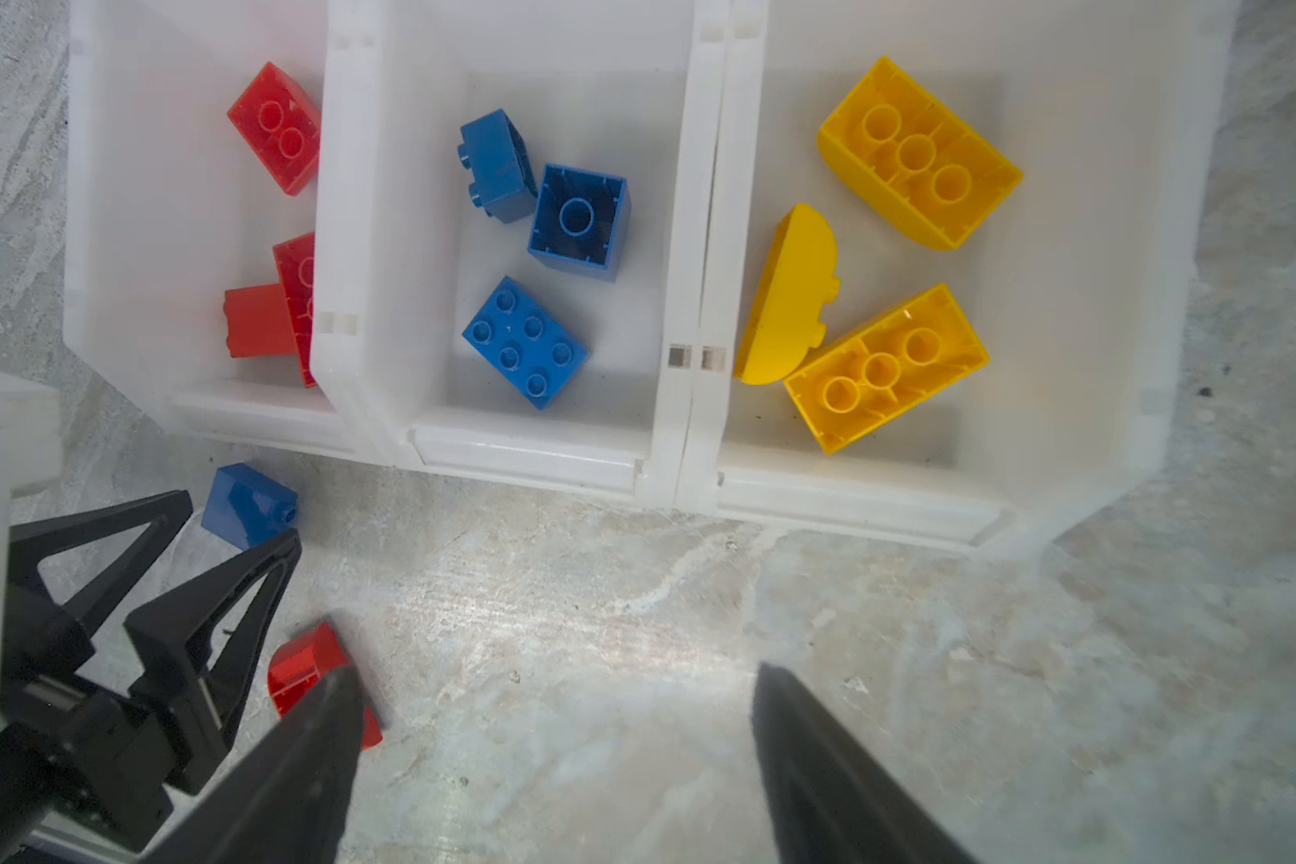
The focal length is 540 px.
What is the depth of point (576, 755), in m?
0.259
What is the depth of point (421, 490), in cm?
26.9
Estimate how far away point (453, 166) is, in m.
0.241
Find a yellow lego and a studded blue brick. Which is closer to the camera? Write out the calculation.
Yellow lego: pixel (909, 156), depth ≈ 20.3 cm
Studded blue brick: pixel (248, 513), depth ≈ 27.0 cm
Depths: 20.3 < 27.0
Closer to the camera: yellow lego
